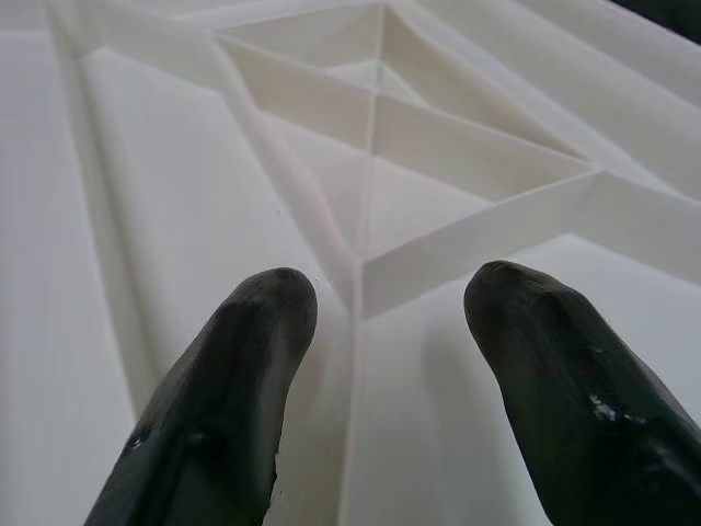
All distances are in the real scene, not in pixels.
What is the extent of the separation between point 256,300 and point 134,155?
0.141 metres

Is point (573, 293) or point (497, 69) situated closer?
point (573, 293)

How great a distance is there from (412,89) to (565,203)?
0.092 meters

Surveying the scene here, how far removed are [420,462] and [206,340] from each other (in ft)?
0.242

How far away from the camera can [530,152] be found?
0.580ft

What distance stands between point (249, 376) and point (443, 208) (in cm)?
12.5

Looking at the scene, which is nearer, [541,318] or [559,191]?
[541,318]

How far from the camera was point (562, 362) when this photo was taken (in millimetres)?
65

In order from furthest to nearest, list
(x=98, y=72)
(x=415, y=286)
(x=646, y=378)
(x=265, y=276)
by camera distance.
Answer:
(x=98, y=72) > (x=415, y=286) > (x=265, y=276) > (x=646, y=378)

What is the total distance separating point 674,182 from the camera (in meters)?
0.194

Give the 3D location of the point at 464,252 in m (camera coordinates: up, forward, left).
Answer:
(0.002, 0.155, -0.038)

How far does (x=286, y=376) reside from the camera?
8.5 centimetres

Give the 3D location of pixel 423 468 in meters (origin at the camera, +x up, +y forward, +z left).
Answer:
(-0.054, 0.115, -0.018)

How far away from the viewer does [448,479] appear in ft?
0.372

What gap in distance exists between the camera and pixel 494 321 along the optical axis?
0.088m

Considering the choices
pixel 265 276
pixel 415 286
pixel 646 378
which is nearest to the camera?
pixel 646 378

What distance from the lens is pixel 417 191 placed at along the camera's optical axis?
0.180 meters

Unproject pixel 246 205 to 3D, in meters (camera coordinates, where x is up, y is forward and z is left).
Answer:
(0.021, 0.175, 0.042)

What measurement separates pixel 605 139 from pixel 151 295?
20.6 centimetres

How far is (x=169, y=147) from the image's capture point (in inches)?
7.47

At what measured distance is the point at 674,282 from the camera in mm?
168

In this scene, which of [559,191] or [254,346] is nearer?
[254,346]

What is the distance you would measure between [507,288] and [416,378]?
53 millimetres
